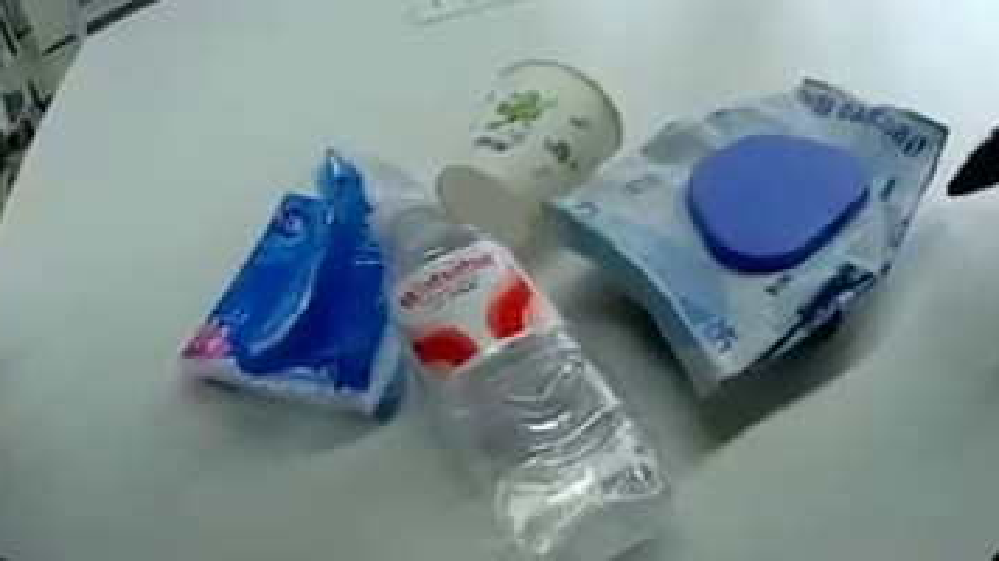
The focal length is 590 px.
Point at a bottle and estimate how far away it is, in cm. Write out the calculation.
Location: (523, 399)
Edge pixels: (435, 414), (570, 333)
Apparent size = sqrt((570 - 435)^2 + (414 - 333)^2) = 157 px
Real size: about 5.2 cm
Distance from the camera = focal length * real size / apparent size = 590 * 5.2 / 157 = 19.5 cm
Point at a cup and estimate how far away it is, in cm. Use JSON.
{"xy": [534, 141], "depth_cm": 25.9}
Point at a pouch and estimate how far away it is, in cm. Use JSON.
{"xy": [753, 225], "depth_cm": 24.0}
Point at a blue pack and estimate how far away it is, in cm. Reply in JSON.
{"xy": [290, 293], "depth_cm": 24.4}
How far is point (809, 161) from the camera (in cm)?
26.8
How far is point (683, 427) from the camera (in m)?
0.226
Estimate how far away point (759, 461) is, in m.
0.213
